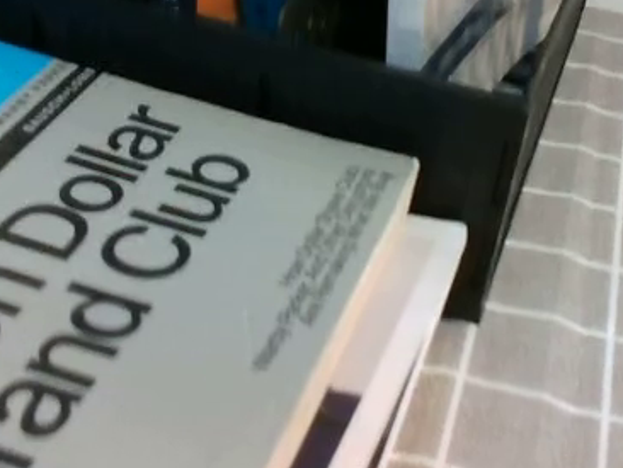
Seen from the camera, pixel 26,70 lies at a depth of 34 cm.
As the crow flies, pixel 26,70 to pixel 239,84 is 7 cm.
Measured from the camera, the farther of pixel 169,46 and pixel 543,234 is pixel 543,234.
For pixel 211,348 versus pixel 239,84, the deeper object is pixel 239,84.
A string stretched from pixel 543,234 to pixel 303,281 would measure 17 cm.
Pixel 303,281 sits 27 cm from the camera.
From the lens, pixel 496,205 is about 33 cm away.
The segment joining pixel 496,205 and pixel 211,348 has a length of 12 cm.
